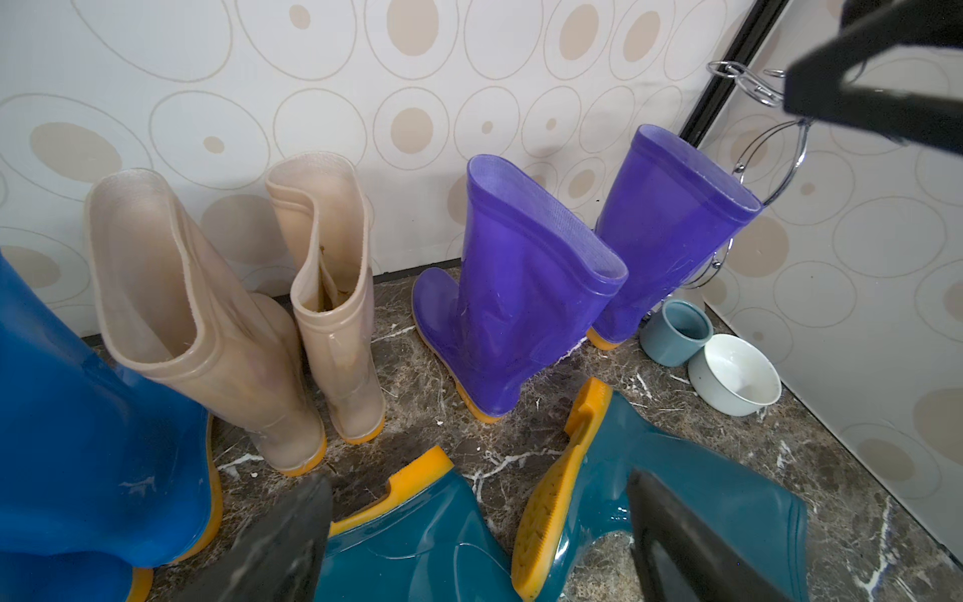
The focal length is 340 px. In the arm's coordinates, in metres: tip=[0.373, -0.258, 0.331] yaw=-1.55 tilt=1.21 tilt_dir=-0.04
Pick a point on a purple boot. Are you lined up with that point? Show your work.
Purple boot: pixel (499, 322)
Going straight down, the gripper lands at: (428, 582)
Gap right in the image: about 0.045 m
Gap up in the image: about 0.174 m
Image right, in the arm's axes = (cos(yaw), sin(yaw)) = (cos(-1.55), sin(-1.55)) = (0.021, -1.000)
Image up, in the arm's axes = (-sin(yaw), cos(yaw)) = (1.000, 0.021)
Move = gap right * image right + gap up * image up = 0.045 * (0.021, -1.000) + 0.174 * (1.000, 0.021) = (0.175, -0.041) m
New position = tip + move = (0.373, -0.258) + (0.175, -0.041) = (0.548, -0.299) m
Distance to move = sqrt(0.175^2 + (-0.041)^2) = 0.180 m
Lined up (within 0.02 m)? 0.180 >= 0.02, so no
